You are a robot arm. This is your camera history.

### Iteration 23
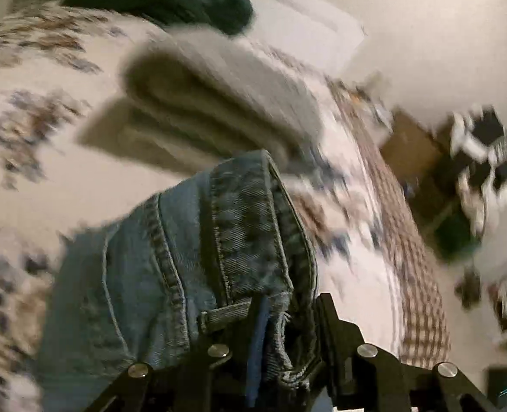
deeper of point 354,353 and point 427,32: point 427,32

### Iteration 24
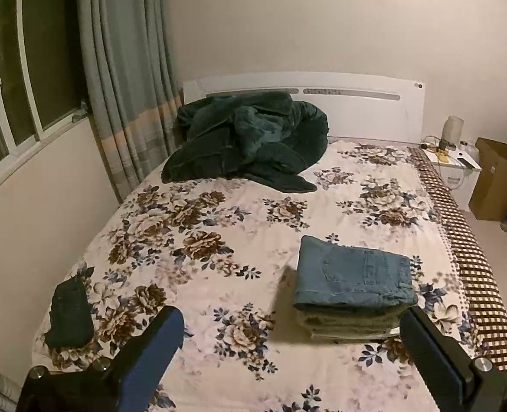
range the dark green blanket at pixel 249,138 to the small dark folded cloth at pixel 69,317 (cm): 136
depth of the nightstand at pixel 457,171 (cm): 172
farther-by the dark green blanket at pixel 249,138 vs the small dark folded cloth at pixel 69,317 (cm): 67
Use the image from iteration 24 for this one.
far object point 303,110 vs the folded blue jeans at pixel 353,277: point 303,110
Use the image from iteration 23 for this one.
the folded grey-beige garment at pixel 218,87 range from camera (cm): 31
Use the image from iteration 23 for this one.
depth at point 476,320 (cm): 151
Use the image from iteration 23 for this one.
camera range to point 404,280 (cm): 46
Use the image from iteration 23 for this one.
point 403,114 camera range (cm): 177
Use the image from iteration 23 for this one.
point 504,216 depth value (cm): 152
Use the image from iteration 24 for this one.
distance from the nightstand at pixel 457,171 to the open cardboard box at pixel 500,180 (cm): 48
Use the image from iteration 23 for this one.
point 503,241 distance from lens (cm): 154
